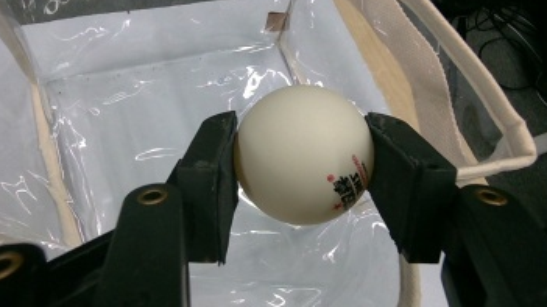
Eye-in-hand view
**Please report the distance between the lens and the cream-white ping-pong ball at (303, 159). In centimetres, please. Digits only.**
7.9

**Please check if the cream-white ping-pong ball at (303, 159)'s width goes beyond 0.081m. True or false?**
False.

